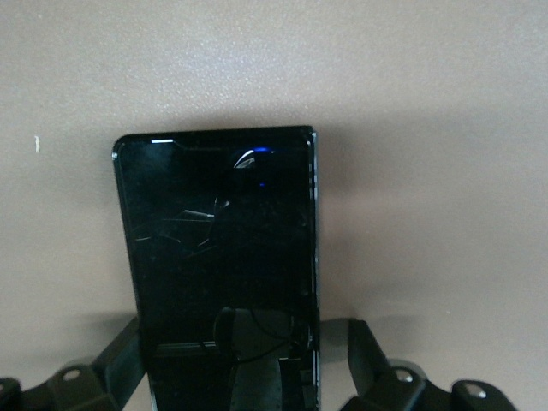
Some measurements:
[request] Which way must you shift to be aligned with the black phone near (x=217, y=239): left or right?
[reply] Left, I think.
